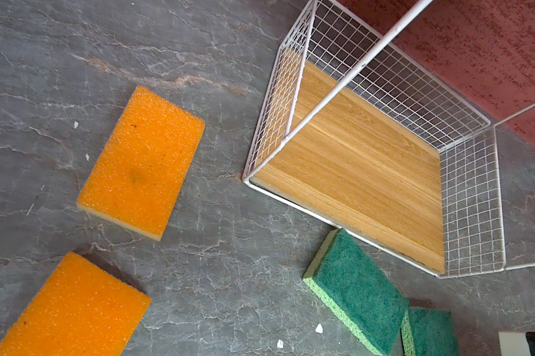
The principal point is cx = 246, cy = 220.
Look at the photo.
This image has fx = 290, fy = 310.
[request] Hey, could you tell me where the green sponge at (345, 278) sits relative to the gripper camera? Give me x, y, z in cm, with the axes defined as x right, y down, z forward.
[reply] (10.5, 5.6, 29.9)
